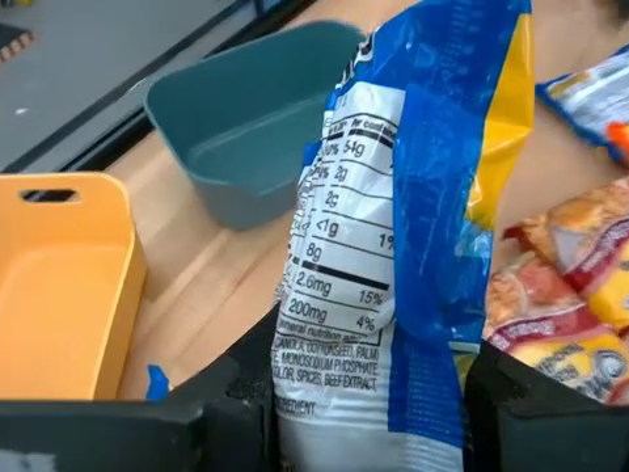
(1) Estimate the distance between the camera and the teal bin near (252, 131). Give it in cm. Leave out the unit.
Solution: 43.2
(2) Is the spot at (260, 168) located more distant from the camera compared to the spot at (102, 331)? True or false?
Solution: True.
(3) I want to know how far the yellow bin near (3, 289) is from the camera. Give it in cm. Leave out the unit.
Solution: 33.3
(4) The spot at (95, 201) and the spot at (343, 387): which one is nearer to the camera?
Solution: spot at (343, 387)
(5) How far back from the lens is the spot at (152, 304)? Give it in cm. Leave out the unit.
Solution: 32.7
(6) What's the distance to the spot at (20, 24) from the camera position? Give it in cm. Leave out the unit.
Solution: 217.6
(7) How far away does the spot at (408, 363) sit from the point where this was shot? Give it in cm. Leave out the unit.
Solution: 6.8
